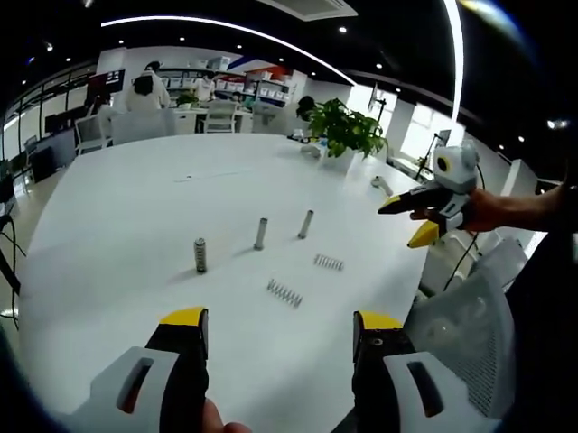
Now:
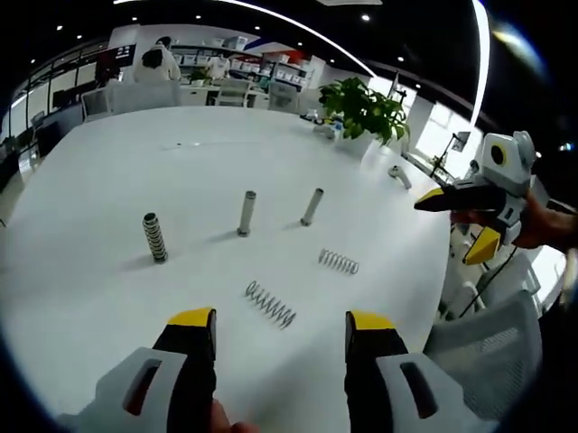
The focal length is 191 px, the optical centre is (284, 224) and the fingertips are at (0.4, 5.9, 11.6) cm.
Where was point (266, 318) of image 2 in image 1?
[283, 303]
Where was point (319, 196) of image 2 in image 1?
[310, 216]
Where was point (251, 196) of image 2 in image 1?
[264, 221]
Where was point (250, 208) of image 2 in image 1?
[263, 230]
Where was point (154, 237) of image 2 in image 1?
[201, 255]
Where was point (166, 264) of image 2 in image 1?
[206, 275]
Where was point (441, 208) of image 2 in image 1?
[400, 211]
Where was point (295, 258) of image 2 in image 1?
[298, 262]
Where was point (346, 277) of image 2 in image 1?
[336, 273]
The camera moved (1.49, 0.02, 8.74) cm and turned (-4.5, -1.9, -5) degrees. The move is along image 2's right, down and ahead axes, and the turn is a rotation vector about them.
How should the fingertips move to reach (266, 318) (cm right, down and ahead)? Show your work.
In image 1: (283, 303)
Lens distortion: small
Corrected for the turn = (283, 303) rotated by (4.5, 1.9, 5) degrees = (283, 286)
Disparity in y = 286 − 318 = -32 px
Pixels from centre = 286 − 224 = 62 px
Depth = (focal length × move down − pixels from centre × move ahead) / disparity = (191 × 0.02 − 62 × 8.74) / (-32) = (3.82 − 541.88) / (-32) = -538.06 / (-32) = 16.8 cm
Right of the camera ≈ -1.7 cm
Down from the camera ≈ 9.0 cm
From the fingertips = (right, down, depth) − fingertips = (-1.7, 9.0, 16.8) − (0.4, 5.9, 11.6) = (-2.1, 3.1, 5.2) cm
Would closing now pinch that exact spot? no
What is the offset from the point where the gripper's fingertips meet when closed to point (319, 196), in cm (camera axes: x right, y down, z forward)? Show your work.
In image 1: (310, 216)
Lens distortion: small
Corrected for the turn = (310, 216) rotated by (4.5, 1.9, 5) degrees = (318, 203)
Disparity in y = 203 − 196 = 7 px, too small to triangulate
Depth by eye ≈ 24.8 cm
Right of the camera ≈ 4.6 cm
Down from the camera ≈ -3.8 cm
From the fingertips = (right, down, depth) − fingertips = (4.6, -3.8, 24.8) − (0.4, 5.9, 11.6) = (4.2, -9.7, 13.2) cm
Would closing now pinch that exact spot? no
